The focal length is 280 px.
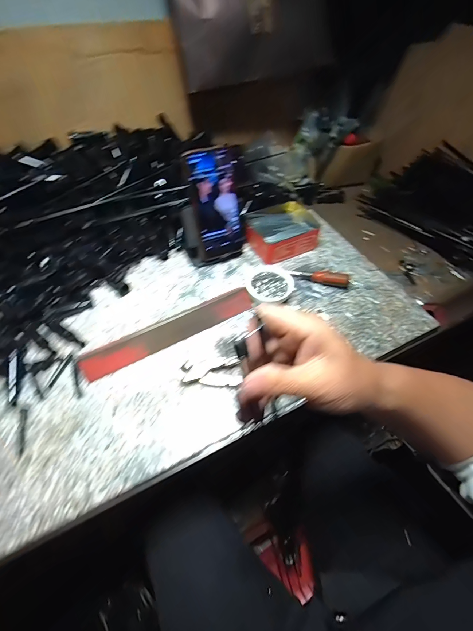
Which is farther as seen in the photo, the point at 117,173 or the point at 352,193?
the point at 352,193

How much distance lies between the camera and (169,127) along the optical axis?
615 mm

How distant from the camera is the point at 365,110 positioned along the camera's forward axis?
792mm

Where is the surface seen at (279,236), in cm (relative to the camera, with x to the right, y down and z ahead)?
(8.0, -14.7, 52.9)

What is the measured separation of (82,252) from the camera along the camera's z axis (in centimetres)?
46.0

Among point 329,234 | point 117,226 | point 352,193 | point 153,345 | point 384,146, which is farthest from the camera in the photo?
point 384,146

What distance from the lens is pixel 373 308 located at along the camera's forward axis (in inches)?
18.41

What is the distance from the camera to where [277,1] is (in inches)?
24.11

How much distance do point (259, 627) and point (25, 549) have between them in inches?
12.26

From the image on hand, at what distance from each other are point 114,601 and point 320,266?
0.858 m

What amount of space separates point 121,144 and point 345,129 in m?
0.485

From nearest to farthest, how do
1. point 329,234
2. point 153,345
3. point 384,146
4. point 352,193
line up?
1. point 153,345
2. point 329,234
3. point 352,193
4. point 384,146

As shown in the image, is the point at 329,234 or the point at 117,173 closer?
the point at 117,173

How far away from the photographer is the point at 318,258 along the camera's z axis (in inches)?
21.52

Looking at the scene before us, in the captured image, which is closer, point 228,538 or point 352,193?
point 228,538

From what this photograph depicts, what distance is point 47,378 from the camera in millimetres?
379

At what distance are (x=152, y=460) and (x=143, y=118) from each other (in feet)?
2.088

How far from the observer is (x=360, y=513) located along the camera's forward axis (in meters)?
0.434

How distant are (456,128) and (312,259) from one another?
0.488 meters

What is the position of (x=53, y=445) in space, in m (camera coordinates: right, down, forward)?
(-0.214, 0.152, 0.333)

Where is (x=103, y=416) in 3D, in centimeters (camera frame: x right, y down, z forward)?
(-16.5, 12.5, 35.3)

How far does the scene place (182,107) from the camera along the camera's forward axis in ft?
1.932

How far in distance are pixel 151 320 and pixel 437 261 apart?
1.887ft
